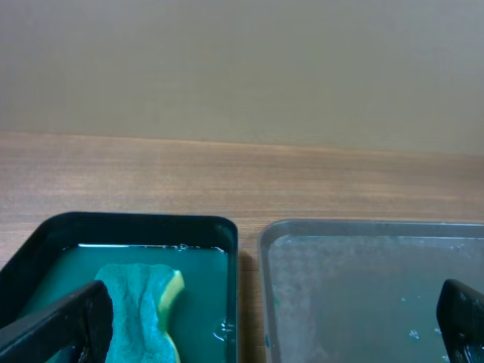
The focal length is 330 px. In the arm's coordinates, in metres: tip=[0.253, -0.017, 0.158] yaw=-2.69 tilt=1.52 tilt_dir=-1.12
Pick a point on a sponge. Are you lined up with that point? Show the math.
Sponge: at (144, 285)
Going straight down, the gripper lands: below the picture
Offset right in the picture: about -0.091 m
Offset up in the picture: about 0.122 m
Picture right, in the arm's axes = (cos(yaw), sin(yaw)) = (cos(-2.69), sin(-2.69)) = (-0.900, -0.436)
Picture up, in the arm's axes = (-sin(yaw), cos(yaw)) = (0.436, -0.900)
Move = offset right * picture right + offset up * picture up = -0.091 * (-0.900, -0.436) + 0.122 * (0.436, -0.900) = (0.135, -0.070) m
New position = tip + move = (0.253, -0.017) + (0.135, -0.070) = (0.388, -0.087) m
Distance to move = sqrt(0.135^2 + (-0.070)^2) = 0.152 m
Lined up (within 0.02 m)? 0.152 >= 0.02, so no
